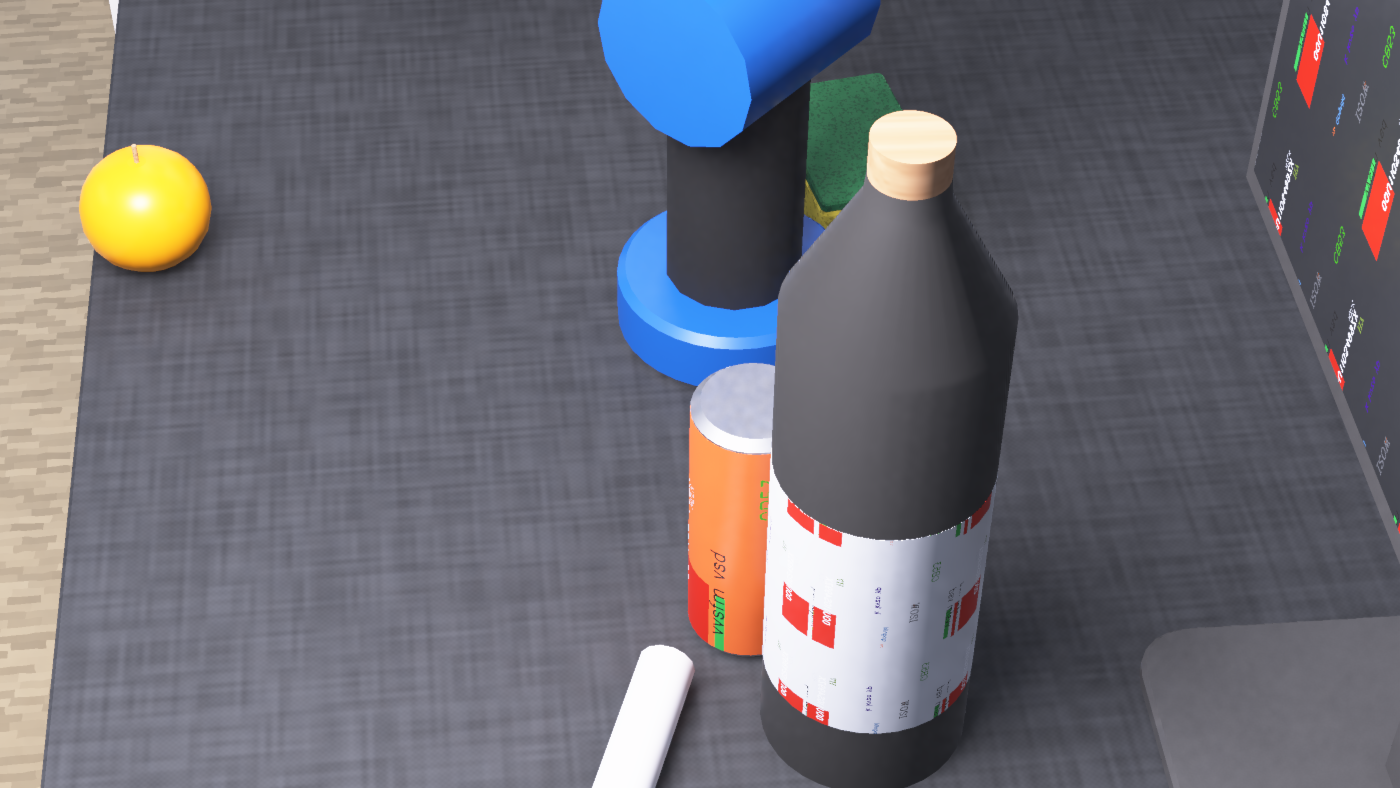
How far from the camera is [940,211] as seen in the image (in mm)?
847

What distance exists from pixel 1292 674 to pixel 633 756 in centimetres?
29.1

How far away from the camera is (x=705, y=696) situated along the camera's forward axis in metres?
1.059

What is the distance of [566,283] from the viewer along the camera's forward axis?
1.255 metres

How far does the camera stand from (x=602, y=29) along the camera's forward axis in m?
1.103

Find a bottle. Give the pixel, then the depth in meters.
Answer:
(883, 471), 0.890 meters

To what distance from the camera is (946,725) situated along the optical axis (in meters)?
1.014

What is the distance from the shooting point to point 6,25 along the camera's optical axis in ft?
8.888

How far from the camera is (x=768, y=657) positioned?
3.314ft

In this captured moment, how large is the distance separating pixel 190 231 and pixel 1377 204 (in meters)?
0.588

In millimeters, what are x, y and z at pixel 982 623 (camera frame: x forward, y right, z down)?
(1091, 126, 102)

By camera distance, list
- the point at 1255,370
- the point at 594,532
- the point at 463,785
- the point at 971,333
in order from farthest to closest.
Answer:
the point at 1255,370 > the point at 594,532 > the point at 463,785 > the point at 971,333

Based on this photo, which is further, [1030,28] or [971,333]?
[1030,28]

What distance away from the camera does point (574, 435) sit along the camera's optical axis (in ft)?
3.854

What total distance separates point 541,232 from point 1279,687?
1.499 feet

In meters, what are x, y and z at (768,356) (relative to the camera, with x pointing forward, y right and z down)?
(1.181, 0.033, -0.018)

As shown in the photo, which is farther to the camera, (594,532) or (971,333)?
(594,532)

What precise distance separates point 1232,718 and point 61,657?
0.508 meters
